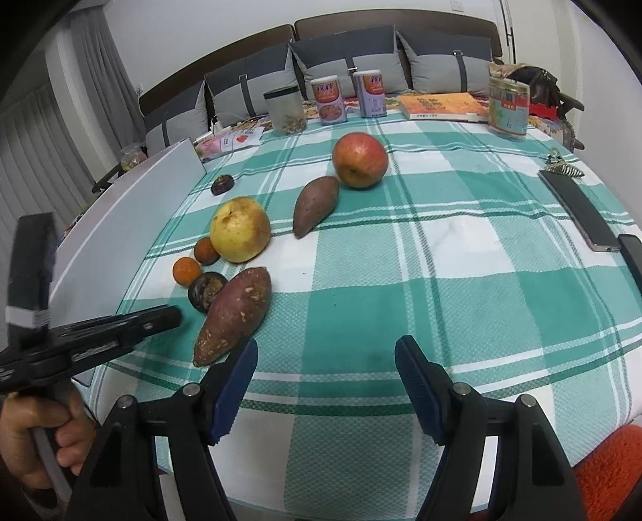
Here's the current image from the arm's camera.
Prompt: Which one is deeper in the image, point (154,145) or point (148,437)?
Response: Point (154,145).

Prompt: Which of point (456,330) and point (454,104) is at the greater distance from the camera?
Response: Point (454,104).

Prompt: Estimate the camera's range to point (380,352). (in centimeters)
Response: 15.6 centimetres.

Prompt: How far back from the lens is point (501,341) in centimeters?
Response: 13.5 centimetres.

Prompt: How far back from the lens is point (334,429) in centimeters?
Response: 12.9 centimetres.

